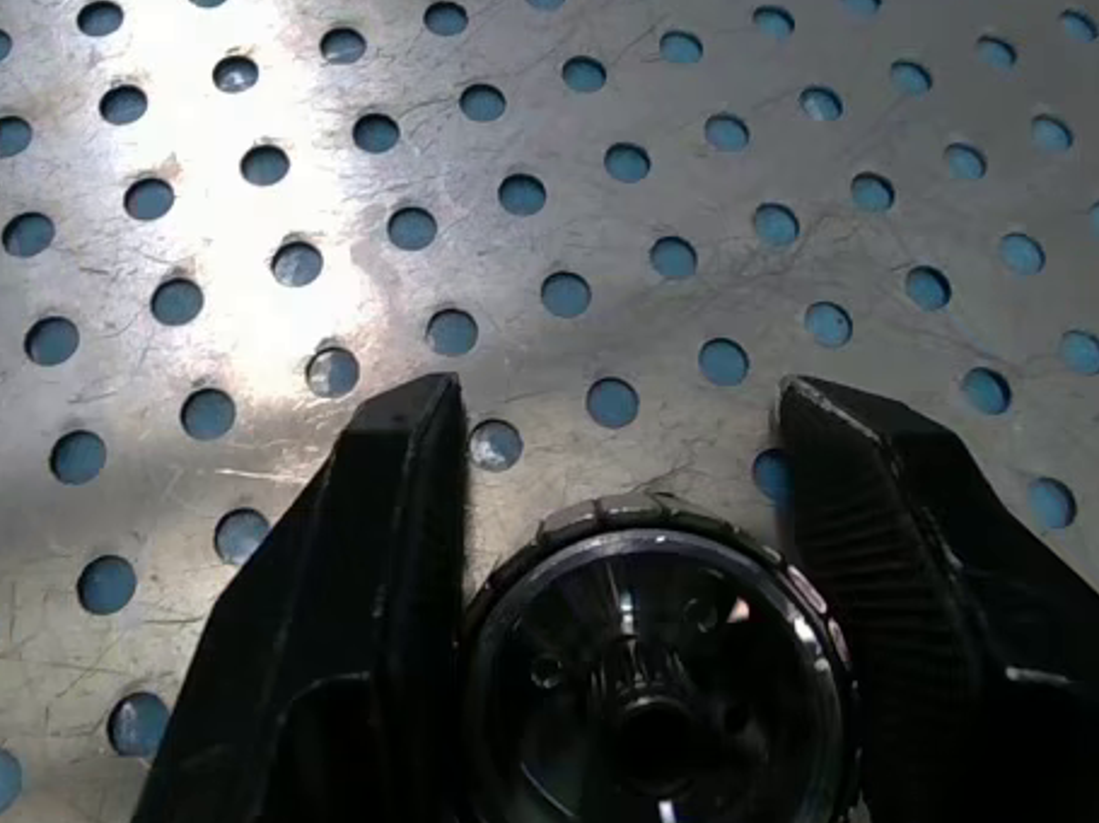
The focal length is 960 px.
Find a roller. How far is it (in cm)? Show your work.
Position in the image: (650, 672)
Opposite edges: (462, 695), (851, 695)
Size in the image = 851 - 462 = 389 px
Actual size ~ 3.2 cm
Distance from the camera = focal length * actual size / size in the image = 960 * 3.2 / 389 = 7.9 cm
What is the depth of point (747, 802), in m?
0.080
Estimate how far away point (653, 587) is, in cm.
8.3
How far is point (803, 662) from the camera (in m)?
0.080
